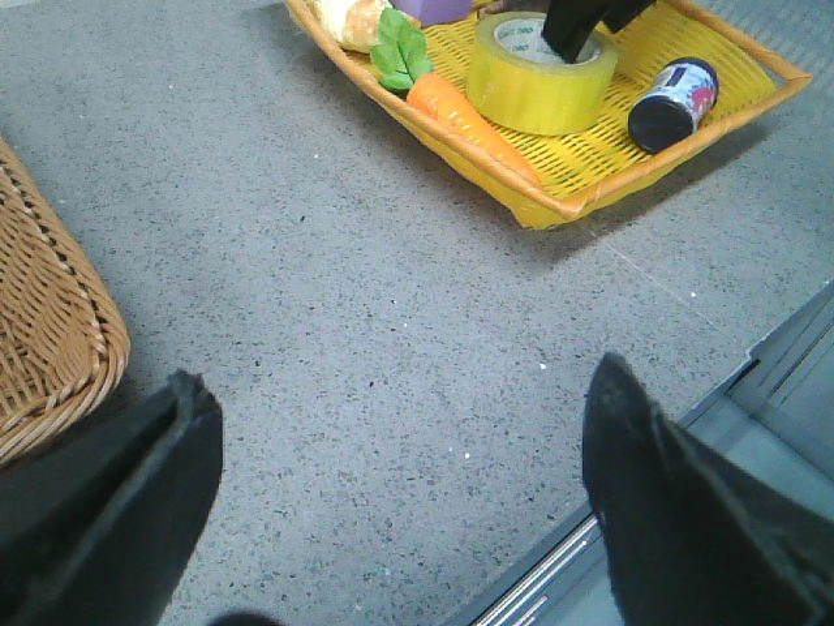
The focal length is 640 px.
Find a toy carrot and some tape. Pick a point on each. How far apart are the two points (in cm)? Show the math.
Toy carrot: at (400, 58), depth ≈ 48.3 cm
Tape: at (523, 88), depth ≈ 46.6 cm
Offset in the image plane ≈ 9.4 cm
Depth offset = 48.3 − 46.6 = 1.7 cm
Straight-line distance = √(offset in the image plane² + depth offset²) = √(9.4² + 1.7²) = 9.6 cm
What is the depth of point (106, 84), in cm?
50.9
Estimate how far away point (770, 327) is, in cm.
38.5
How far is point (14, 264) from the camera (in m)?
0.323
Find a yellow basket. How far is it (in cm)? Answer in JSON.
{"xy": [592, 168], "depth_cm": 46.9}
